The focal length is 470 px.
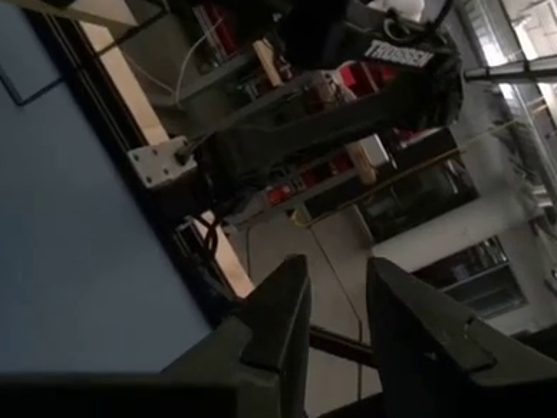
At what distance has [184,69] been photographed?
3.375 meters

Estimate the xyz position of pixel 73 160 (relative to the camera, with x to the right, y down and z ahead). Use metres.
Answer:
(-0.218, -0.052, 0.505)

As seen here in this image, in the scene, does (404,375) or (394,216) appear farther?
(394,216)

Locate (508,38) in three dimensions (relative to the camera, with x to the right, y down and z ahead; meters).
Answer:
(2.019, -1.496, 3.927)

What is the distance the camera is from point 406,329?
7.8cm

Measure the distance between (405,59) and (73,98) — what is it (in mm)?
384

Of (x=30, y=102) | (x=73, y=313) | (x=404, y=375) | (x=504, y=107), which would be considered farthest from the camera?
(x=504, y=107)

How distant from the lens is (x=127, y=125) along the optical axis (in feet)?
1.998

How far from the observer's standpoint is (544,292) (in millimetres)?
4648

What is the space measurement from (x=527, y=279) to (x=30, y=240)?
201.43 inches

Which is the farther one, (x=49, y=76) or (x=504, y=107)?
(x=504, y=107)

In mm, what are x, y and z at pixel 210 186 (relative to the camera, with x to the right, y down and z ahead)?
(-83, -28, 574)

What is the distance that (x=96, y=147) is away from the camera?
0.555 metres

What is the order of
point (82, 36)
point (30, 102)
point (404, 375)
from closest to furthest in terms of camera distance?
point (404, 375)
point (30, 102)
point (82, 36)

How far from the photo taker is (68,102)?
542 millimetres

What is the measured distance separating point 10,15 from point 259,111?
221.5cm

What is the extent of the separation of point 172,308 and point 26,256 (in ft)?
0.623

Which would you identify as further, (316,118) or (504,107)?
(504,107)

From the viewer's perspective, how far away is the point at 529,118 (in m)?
4.243

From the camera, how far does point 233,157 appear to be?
1.792ft

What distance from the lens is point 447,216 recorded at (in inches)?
185.09

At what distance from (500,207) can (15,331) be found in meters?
4.943

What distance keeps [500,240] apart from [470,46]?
6.420 ft
